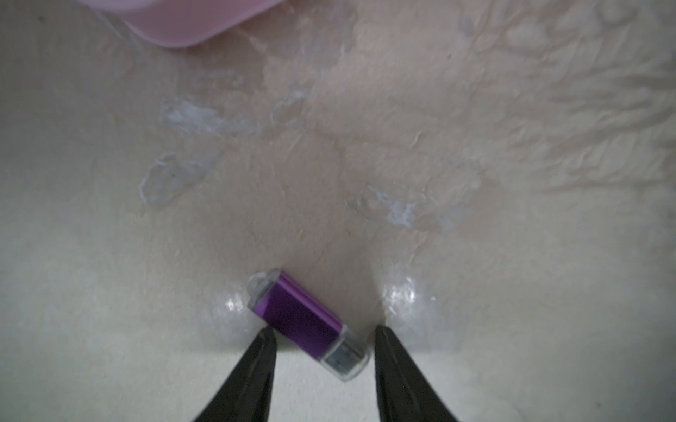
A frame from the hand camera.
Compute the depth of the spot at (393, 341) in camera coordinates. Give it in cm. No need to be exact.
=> 8 cm
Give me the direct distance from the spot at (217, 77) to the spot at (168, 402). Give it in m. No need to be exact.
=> 0.12 m
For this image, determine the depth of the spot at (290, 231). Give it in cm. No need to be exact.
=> 8 cm
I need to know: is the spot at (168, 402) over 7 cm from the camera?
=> yes
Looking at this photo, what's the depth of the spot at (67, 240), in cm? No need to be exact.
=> 8 cm
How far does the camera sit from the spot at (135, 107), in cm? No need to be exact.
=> 7 cm
